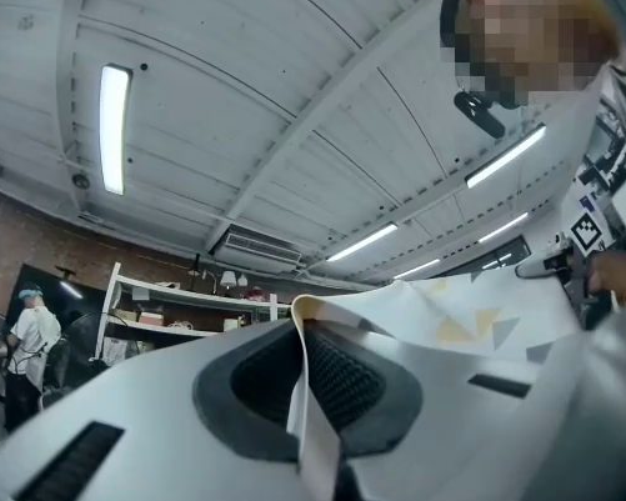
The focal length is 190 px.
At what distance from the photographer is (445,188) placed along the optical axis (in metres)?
2.15

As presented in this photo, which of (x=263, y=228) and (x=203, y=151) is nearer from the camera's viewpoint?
(x=203, y=151)

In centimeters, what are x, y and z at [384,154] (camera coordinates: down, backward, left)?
(-99.5, -177.4, -76.3)

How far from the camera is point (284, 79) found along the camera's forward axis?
40.36 inches

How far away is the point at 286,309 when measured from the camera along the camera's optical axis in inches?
109.44

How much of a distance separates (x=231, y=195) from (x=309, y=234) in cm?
139.3

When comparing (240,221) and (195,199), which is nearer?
(195,199)

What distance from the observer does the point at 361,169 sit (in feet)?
6.34

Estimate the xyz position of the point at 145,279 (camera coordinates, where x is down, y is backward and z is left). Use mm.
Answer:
(440, -1994, 2214)

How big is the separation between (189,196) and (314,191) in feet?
4.94

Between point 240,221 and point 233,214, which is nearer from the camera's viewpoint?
point 233,214

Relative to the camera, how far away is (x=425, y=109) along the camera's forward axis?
1.31 metres

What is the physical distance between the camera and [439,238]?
3790 mm

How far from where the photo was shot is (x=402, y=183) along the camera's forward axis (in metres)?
2.19

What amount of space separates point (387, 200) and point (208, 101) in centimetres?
237.4

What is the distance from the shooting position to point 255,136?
4.645ft

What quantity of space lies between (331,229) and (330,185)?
0.97 m

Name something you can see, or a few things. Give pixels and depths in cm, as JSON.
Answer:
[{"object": "white shelf", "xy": [190, 316], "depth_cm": 225.6}]
